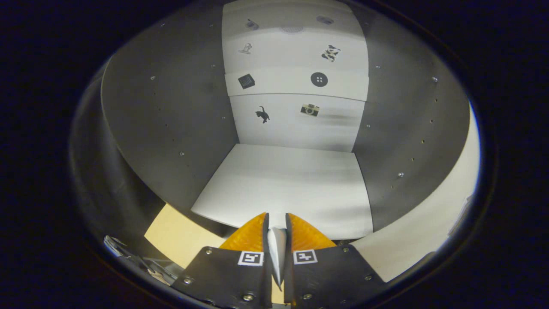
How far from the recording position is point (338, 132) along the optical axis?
33.7 centimetres

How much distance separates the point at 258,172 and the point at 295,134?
0.520 feet

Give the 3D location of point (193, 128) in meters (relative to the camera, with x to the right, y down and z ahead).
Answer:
(-0.157, -0.068, 0.223)

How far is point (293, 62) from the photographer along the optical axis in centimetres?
23.8

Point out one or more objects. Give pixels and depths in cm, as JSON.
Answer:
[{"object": "higher white shelf", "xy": [296, 83], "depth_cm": 27.7}, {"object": "tan tabletop", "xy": [180, 236], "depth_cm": 41.3}, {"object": "white back wall", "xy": [296, 120], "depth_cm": 34.5}]

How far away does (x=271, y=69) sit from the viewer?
0.260 metres

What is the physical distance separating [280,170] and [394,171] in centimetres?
22.3

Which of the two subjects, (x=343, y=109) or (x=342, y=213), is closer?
(x=342, y=213)

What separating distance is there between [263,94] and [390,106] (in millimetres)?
280

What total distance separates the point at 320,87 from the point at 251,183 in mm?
287

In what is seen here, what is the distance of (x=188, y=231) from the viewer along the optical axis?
1.430 ft

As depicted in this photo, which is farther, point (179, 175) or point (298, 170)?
point (298, 170)

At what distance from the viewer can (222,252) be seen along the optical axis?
0.065m

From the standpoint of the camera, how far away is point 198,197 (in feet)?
0.816

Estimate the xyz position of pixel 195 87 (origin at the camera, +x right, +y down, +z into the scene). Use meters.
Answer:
(-0.153, -0.155, 0.197)

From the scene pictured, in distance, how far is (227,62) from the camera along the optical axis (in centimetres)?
25.1

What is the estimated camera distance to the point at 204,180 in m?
0.271
